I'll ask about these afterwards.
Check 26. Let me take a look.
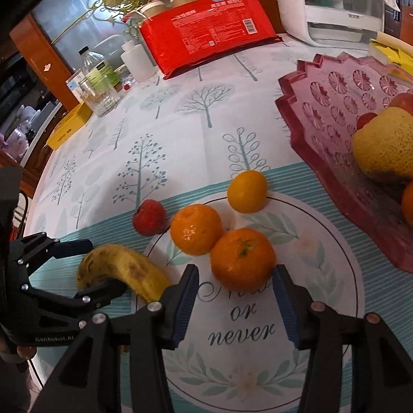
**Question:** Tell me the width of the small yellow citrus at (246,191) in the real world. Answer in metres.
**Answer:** 0.03 m

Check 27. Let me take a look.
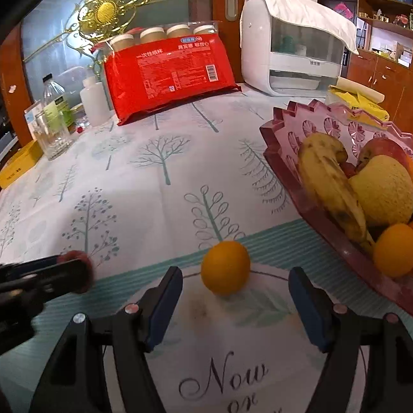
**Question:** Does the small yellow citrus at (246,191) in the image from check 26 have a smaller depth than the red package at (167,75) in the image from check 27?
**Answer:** yes

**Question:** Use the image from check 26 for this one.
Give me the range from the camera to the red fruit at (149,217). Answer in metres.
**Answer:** 0.16 m

